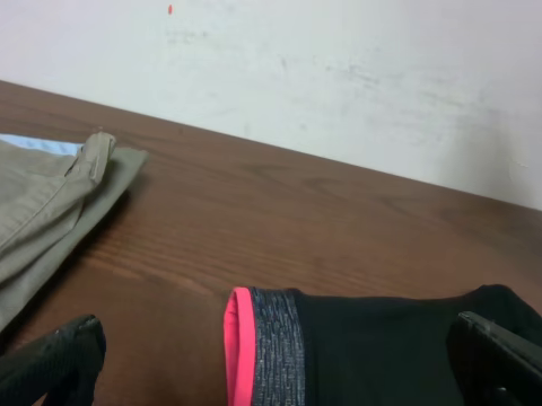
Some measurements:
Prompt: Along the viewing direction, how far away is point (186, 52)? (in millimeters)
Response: 558 mm

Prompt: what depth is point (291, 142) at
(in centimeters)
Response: 61.1 cm

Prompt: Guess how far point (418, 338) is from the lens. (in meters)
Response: 0.321 m

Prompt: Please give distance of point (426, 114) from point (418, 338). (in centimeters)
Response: 37.4 cm

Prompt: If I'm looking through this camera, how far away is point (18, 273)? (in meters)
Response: 0.248 m

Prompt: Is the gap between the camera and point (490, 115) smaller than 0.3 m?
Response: No

